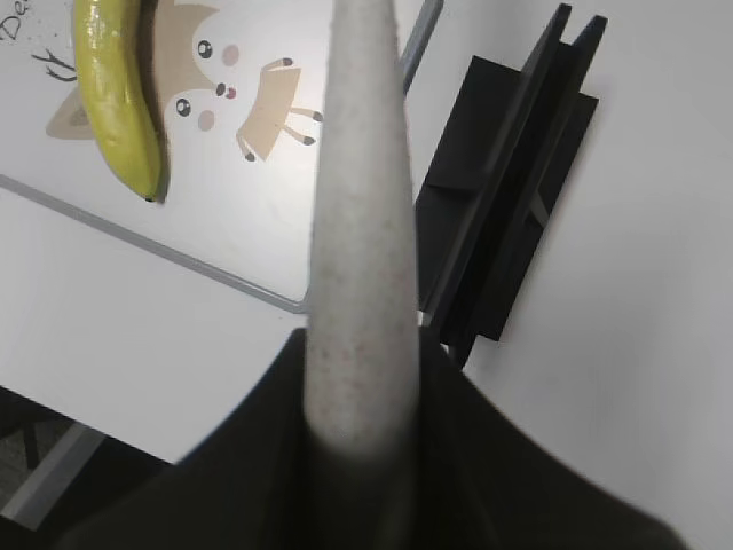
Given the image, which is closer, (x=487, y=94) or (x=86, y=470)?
(x=487, y=94)

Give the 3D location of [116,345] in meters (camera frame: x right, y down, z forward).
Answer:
(-0.170, 0.062, 0.382)

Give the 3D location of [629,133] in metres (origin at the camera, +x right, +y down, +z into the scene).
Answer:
(0.152, -0.070, 0.331)

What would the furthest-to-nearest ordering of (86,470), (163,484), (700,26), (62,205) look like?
(86,470), (62,205), (700,26), (163,484)

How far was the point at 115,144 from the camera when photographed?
1.105 ft

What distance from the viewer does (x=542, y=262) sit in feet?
1.124

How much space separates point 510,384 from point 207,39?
0.937 ft

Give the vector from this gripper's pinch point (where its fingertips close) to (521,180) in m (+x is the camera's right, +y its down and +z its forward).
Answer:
(0.062, -0.055, 0.103)

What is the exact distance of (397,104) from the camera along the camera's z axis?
0.091 metres

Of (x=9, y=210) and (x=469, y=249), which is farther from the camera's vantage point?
(x=9, y=210)

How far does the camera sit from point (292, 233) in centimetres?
35.6

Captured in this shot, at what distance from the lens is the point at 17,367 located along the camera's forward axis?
1.290 feet

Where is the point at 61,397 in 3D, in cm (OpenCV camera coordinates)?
(-21.2, 9.9, 39.0)

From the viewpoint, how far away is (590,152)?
0.334 m

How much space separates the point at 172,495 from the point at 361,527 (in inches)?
1.23

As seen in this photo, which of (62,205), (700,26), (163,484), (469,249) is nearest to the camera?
(163,484)

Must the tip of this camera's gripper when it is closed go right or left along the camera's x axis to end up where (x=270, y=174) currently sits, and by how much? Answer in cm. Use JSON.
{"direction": "left", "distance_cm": 6.0}

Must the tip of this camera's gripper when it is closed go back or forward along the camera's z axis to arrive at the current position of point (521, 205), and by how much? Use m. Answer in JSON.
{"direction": "forward", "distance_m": 0.101}

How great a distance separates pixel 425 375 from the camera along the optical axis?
0.312 ft

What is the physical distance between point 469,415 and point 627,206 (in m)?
0.291

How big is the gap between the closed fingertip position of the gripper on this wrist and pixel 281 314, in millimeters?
251

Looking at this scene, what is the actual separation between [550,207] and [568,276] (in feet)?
0.142

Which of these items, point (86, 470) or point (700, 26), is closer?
point (700, 26)

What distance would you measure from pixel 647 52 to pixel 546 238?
0.394 ft

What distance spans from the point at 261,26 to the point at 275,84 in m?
0.035

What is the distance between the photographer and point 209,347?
37.3cm

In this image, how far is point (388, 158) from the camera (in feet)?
0.288
